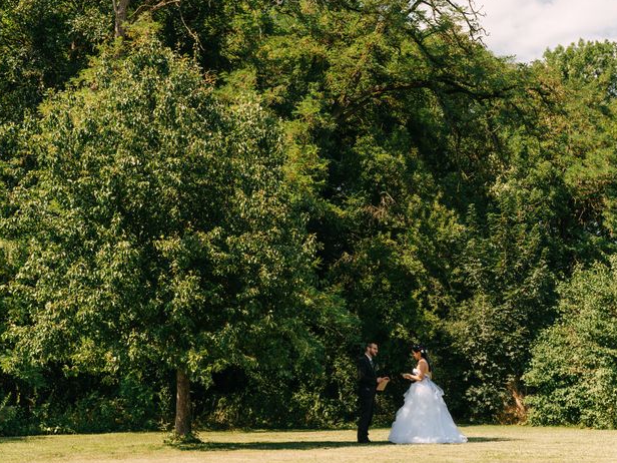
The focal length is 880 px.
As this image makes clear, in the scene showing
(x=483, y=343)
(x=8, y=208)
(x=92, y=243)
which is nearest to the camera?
(x=92, y=243)

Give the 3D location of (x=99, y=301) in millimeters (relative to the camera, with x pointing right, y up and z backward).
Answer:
(-3858, -1286, -16308)

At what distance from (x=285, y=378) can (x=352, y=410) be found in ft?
7.64

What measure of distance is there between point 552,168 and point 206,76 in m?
14.3

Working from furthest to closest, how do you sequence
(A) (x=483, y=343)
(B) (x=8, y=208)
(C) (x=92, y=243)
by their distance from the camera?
(A) (x=483, y=343) → (B) (x=8, y=208) → (C) (x=92, y=243)

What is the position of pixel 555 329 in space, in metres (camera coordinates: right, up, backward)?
(7.89, -3.12, -28.21)

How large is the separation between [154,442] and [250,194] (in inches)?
251

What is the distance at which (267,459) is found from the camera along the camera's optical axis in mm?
14511

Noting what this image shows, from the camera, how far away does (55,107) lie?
63.2ft

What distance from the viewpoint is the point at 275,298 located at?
59.0 feet

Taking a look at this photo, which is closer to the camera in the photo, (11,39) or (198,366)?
(198,366)

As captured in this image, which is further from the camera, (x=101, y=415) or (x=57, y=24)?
(x=57, y=24)

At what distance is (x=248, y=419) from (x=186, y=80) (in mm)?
12349

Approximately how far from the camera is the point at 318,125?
28.2m

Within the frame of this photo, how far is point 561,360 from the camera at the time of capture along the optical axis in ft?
88.9

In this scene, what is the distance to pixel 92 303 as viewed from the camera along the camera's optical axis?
53.5ft

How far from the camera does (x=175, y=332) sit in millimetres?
17118

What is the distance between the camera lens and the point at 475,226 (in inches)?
1235

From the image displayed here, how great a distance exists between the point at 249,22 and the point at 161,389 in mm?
12413

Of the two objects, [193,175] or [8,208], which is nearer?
[193,175]

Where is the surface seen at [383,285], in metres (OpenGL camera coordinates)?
(2.54, -1.83, -30.10)

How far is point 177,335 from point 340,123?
16.4 metres

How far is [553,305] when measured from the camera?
102 feet
